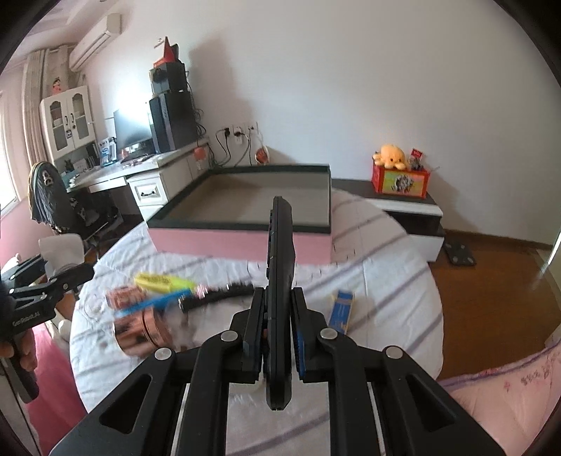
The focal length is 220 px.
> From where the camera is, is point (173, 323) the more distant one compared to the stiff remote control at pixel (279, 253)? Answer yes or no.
Yes
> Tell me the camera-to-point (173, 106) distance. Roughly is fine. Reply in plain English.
Point (173, 106) lies at roughly 98 cm from the camera.
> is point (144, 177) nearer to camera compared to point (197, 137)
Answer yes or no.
Yes
